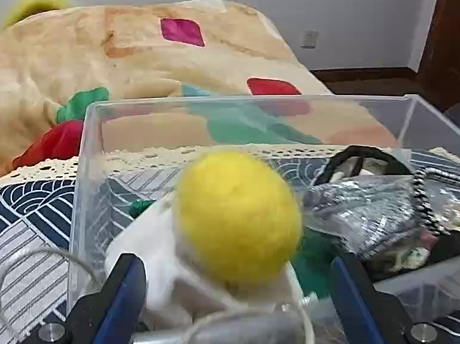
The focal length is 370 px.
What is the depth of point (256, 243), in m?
0.12
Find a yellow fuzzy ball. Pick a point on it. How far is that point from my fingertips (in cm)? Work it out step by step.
Where the fingertips would meet: pixel (238, 263), depth ≈ 13.1 cm
Yellow fuzzy ball: pixel (237, 211), depth ≈ 11.8 cm
Ahead = object depth - fingertip depth = 11.8 - 13.1 = -1.3 cm
Right of the fingertips ≈ 0.0 cm
Down from the fingertips ≈ -2.1 cm
Straight-line distance = √(ahead² + right² + down²) = √((-1.3)² + 0.0² + (-2.1)²) = 2.5 cm
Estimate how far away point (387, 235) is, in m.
0.16
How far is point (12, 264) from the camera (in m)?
0.18
